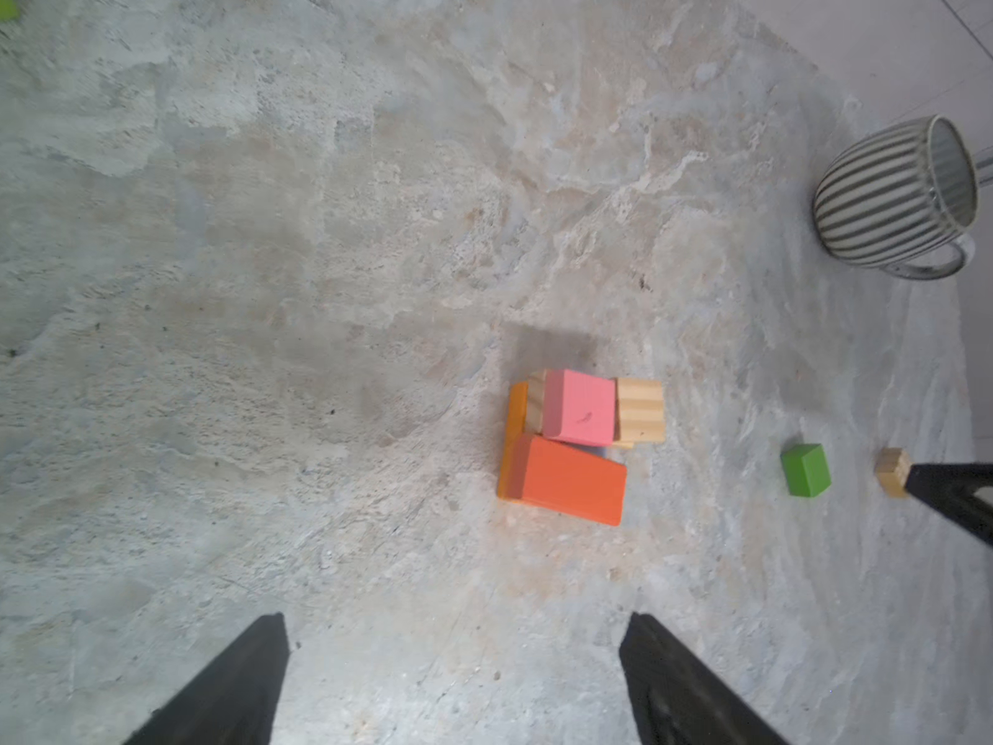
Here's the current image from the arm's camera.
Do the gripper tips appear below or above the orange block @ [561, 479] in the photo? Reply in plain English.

The gripper tips appear below the orange block @ [561, 479] in the photo.

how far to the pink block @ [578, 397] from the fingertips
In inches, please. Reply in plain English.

From the fingertips, the distance to the pink block @ [578, 397] comes to 4.9 inches.

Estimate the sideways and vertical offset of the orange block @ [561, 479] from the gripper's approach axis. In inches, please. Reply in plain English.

To line the gripper up with the orange block @ [561, 479] in its own frame, it should move 2.1 inches right and 1.4 inches down.

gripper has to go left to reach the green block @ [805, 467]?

No

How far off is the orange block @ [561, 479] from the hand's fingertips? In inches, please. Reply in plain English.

Measured from the fingertips, the orange block @ [561, 479] is 4.7 inches away.

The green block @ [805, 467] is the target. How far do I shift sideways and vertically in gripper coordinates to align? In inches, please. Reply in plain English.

The sideways and vertical offset from the gripper's axis to the green block @ [805, 467] is 10.5 inches right and 3.7 inches down.

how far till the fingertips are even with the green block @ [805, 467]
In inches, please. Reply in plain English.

Along the gripper's pointing direction, the green block @ [805, 467] lies ahead of the fingertips by 7.5 inches.

